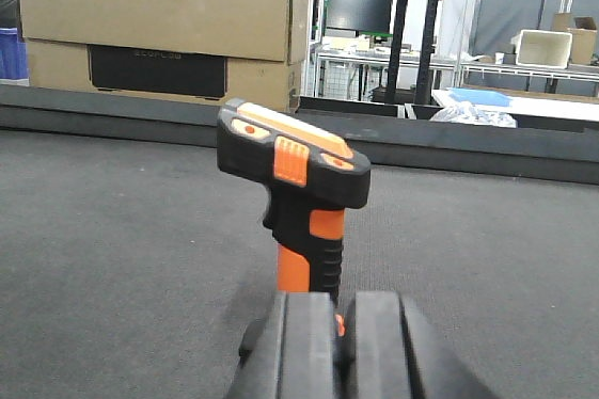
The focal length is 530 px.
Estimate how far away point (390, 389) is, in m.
0.085
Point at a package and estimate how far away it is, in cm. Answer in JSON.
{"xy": [108, 29], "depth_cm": 92.1}
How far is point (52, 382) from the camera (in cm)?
34.9
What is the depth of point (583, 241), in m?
0.657
